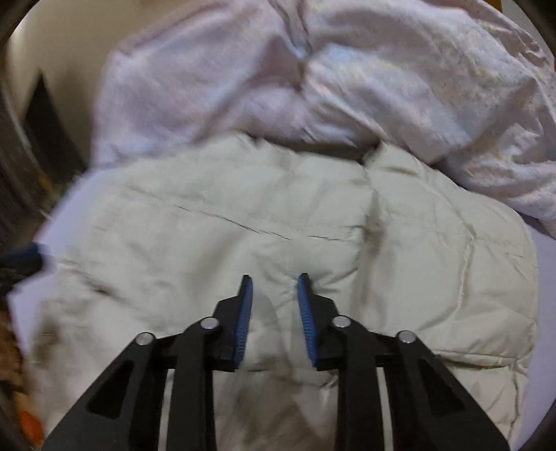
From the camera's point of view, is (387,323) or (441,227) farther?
(441,227)

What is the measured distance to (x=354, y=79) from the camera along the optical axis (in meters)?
0.221

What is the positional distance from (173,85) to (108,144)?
268mm

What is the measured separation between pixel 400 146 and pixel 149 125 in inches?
17.40

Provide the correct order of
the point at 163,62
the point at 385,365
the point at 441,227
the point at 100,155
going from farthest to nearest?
the point at 100,155
the point at 163,62
the point at 441,227
the point at 385,365

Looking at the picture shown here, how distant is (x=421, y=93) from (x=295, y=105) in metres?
0.185

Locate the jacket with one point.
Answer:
(240, 216)

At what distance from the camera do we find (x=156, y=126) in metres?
0.346

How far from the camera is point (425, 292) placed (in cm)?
13.8

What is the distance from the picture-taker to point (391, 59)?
0.199 metres

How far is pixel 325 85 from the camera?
0.246 meters

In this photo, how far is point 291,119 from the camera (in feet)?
0.960

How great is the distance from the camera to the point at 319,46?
23.8cm

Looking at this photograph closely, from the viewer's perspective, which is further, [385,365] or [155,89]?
[155,89]

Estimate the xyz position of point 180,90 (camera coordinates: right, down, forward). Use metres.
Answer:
(-0.165, -0.232, 0.296)

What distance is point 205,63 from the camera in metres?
0.272

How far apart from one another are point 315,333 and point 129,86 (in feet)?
1.721

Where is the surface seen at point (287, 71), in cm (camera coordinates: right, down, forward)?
(1.5, -23.8, 27.7)
